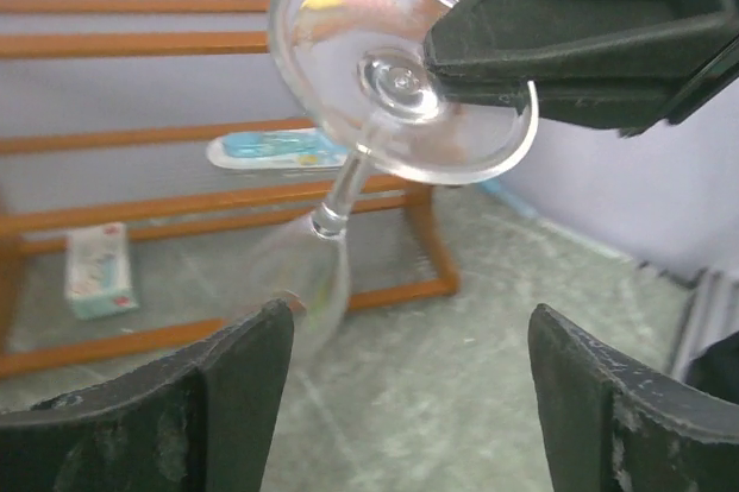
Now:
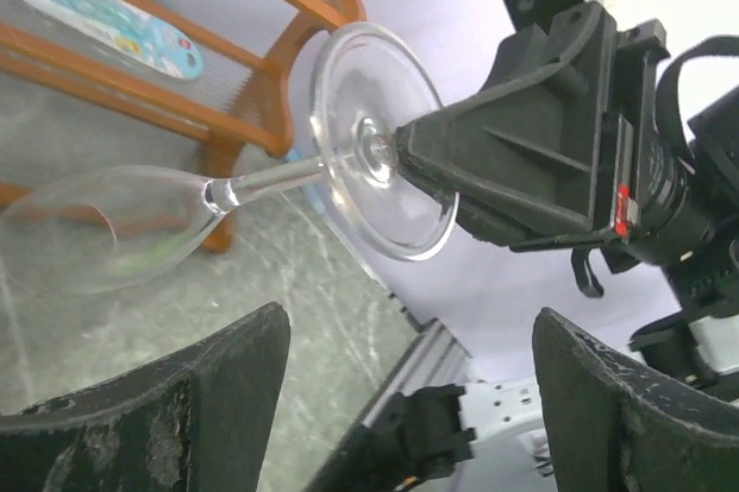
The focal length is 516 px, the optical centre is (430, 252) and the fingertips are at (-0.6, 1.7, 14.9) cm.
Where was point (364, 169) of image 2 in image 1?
[397, 112]
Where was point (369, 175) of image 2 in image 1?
[410, 115]
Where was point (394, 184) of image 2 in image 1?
[449, 112]
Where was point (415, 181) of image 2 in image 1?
[472, 96]
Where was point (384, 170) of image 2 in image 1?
[429, 102]
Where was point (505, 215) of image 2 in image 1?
[614, 78]
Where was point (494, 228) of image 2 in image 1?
[616, 104]
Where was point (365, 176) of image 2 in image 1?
[406, 119]
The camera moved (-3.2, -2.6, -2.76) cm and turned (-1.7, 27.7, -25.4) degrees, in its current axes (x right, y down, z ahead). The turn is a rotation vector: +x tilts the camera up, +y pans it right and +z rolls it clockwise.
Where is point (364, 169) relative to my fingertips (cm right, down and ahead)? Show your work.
In image 1: (397, 112)
Lens distortion: small
With the camera's turn undone = (397, 112) rotated by (1.7, -27.7, 25.4) degrees = (207, 16)
Disparity in x = 207 − 364 = -157 px
Pixels from centre = 207 − 430 = -223 px
Depth = (focal length × move right − pixels from centre × move ahead) / disparity = (516 × (-3.2) − (-223) × (-2.76)) / (-157) = (-1651.2 − 615.48) / (-157) = -2266.68 / (-157) = 14.4 cm
Right of the camera = (x − centre x) × depth / focal length = (364 − 430) × 14.4 / 516 = -1.8 cm
Down from the camera = (y − centre y) × depth / focal length = (169 − 252) × 14.4 / 516 = -2.3 cm
From the fingertips = (right, down, depth) − fingertips = (-1.8, -2.3, 14.4) − (-0.6, 1.7, 14.9) = (-1.2, -4.0, -0.5) cm
Would closing now pinch that exact spot? no
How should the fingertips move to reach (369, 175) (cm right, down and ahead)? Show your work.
In image 1: (410, 115)
Lens distortion: small
With the camera's turn undone = (410, 115) rotated by (1.7, -27.7, 25.4) degrees = (220, 28)
Disparity in x = 220 − 369 = -149 px
Pixels from centre = 220 − 430 = -210 px
Depth = (focal length × move right − pixels from centre × move ahead) / disparity = (516 × (-3.2) − (-210) × (-2.76)) / (-149) = (-1651.2 − 579.6) / (-149) = -2230.8 / (-149) = 15.0 cm
Right of the camera = (x − centre x) × depth / focal length = (369 − 430) × 15.0 / 516 = -1.8 cm
Down from the camera = (y − centre y) × depth / focal length = (175 − 252) × 15.0 / 516 = -2.2 cm
From the fingertips = (right, down, depth) − fingertips = (-1.8, -2.2, 15.0) − (-0.6, 1.7, 14.9) = (-1.2, -3.9, 0.1) cm
Would closing now pinch that exact spot? no
